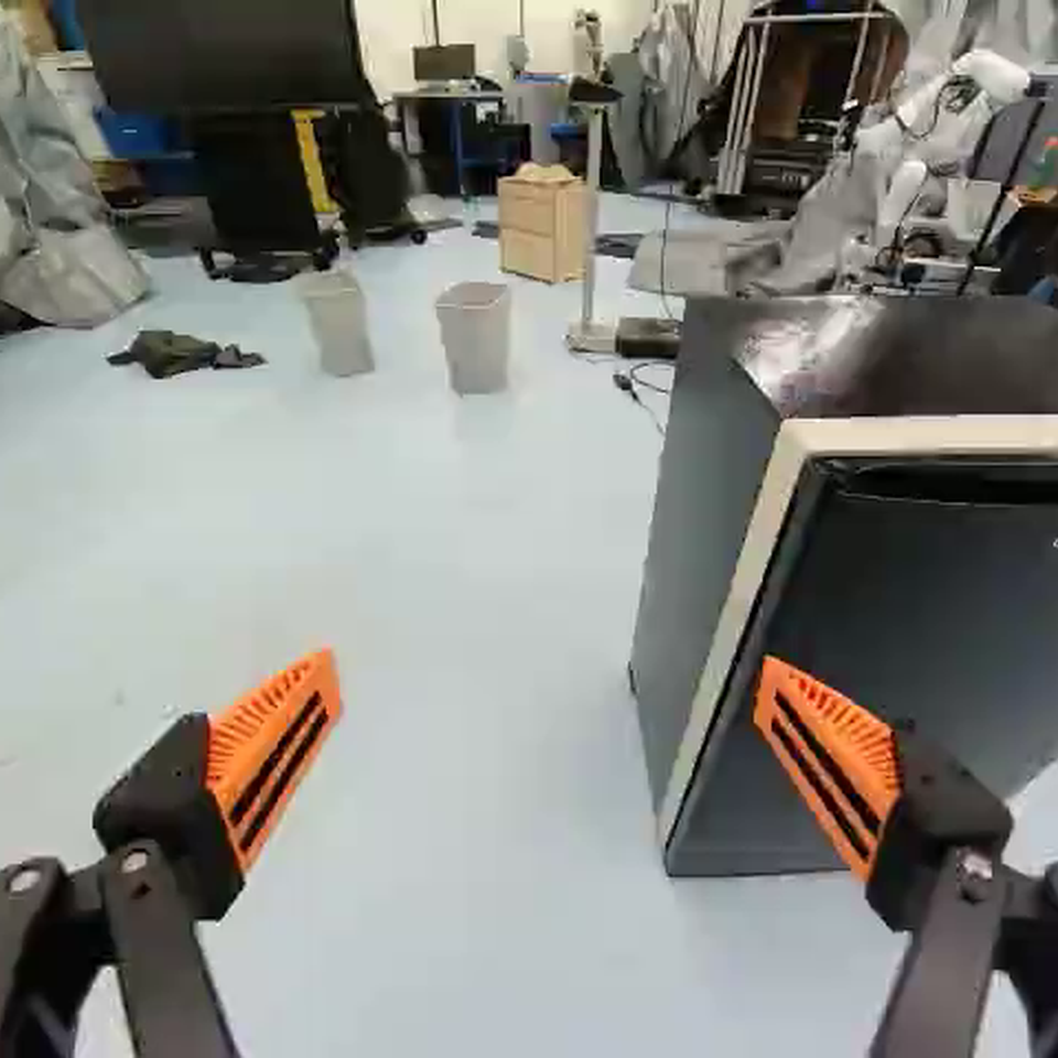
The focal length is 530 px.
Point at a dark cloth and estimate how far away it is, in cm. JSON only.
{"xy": [181, 353], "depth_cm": 236.7}
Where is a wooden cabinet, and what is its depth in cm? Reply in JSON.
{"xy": [543, 228], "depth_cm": 323.5}
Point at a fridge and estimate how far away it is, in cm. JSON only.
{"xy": [1019, 642], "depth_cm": 47.5}
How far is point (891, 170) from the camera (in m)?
2.04
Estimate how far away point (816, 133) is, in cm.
443.3
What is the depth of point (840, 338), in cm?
56.2
